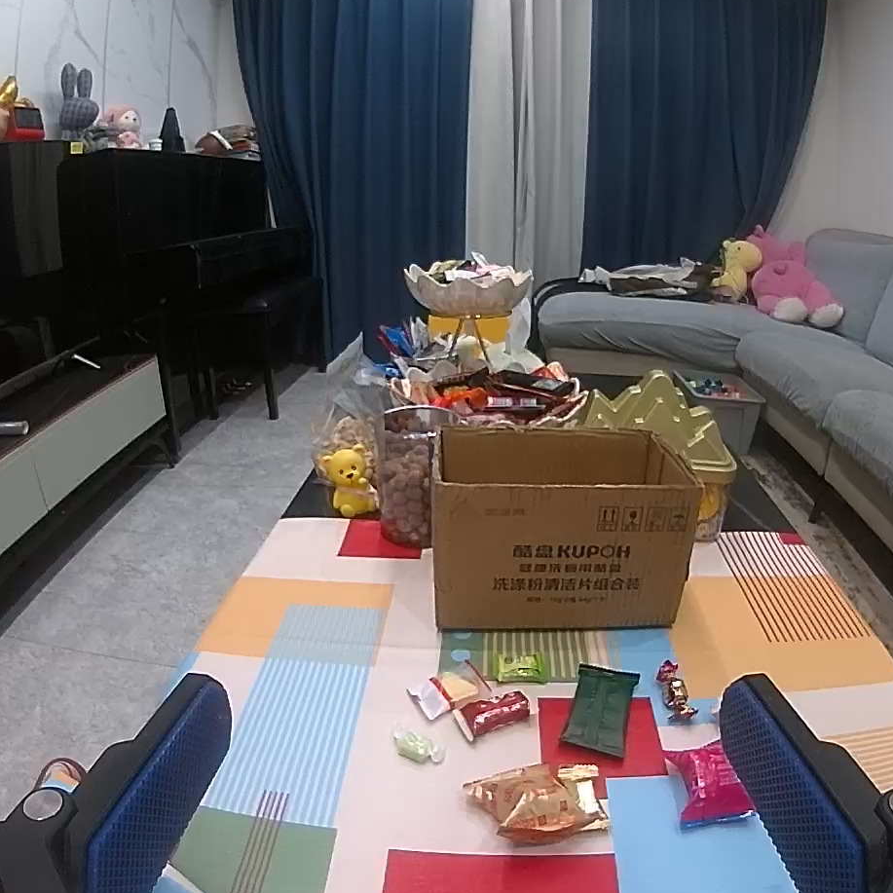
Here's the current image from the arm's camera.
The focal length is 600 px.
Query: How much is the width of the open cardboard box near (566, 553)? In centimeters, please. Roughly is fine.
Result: I'd estimate 23 cm.
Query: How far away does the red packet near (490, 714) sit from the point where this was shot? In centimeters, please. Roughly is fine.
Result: Around 45 cm.
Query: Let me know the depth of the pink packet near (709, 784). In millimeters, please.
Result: Maybe 365 mm.
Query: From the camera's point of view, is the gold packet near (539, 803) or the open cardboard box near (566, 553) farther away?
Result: That's the open cardboard box.
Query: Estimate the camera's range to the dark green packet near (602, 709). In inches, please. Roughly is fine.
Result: 18 in or so.
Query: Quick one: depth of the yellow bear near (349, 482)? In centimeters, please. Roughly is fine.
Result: Looks like 74 cm.
